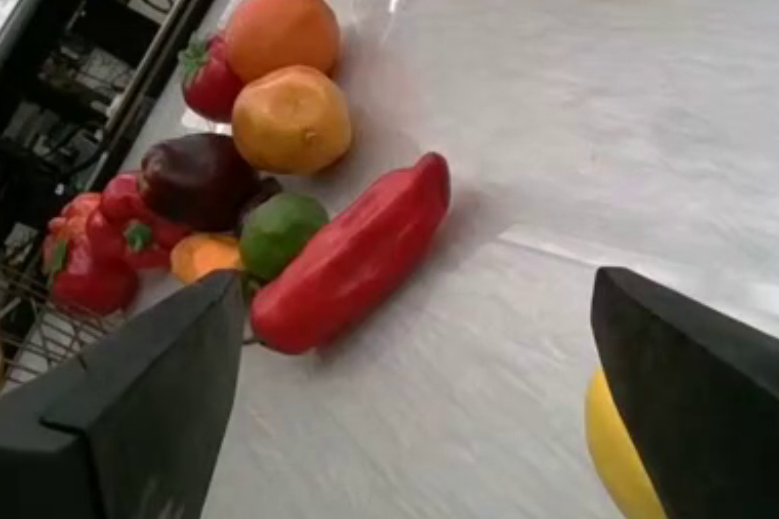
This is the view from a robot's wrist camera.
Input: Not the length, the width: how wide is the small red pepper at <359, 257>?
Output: 4.4cm
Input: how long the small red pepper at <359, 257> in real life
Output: 11.7cm
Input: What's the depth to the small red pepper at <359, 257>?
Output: 30.3cm
